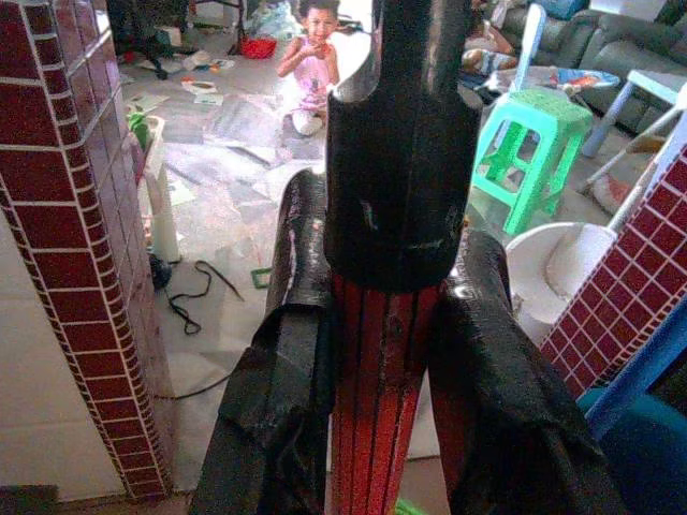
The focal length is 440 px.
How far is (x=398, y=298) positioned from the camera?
67 mm

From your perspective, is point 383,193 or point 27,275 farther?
point 27,275

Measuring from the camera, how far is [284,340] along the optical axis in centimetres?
6.4

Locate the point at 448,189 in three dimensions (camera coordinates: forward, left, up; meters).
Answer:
(0.061, -0.014, 0.009)

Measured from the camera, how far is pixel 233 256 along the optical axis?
4.081ft

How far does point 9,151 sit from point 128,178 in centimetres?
17.7

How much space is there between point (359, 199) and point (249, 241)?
127.6 centimetres

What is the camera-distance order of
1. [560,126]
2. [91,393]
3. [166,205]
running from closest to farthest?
[91,393] → [166,205] → [560,126]

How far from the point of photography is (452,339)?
72 millimetres

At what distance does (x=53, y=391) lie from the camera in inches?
20.53

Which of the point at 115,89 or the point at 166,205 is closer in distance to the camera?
the point at 115,89

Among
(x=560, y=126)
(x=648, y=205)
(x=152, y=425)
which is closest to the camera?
(x=152, y=425)

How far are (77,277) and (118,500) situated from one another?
0.537 metres

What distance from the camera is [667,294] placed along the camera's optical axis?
766 millimetres

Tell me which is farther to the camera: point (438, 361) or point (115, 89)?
point (115, 89)

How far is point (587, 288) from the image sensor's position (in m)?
0.931

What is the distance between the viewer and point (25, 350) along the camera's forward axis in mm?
471

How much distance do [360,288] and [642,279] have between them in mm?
921

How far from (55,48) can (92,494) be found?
2.331 feet

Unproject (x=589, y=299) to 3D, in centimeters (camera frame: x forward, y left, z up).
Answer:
(92.5, -51.7, -9.1)

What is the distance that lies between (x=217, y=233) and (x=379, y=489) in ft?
4.170

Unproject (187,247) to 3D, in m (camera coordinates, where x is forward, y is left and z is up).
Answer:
(1.243, 0.457, 0.029)

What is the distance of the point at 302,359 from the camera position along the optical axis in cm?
6.1
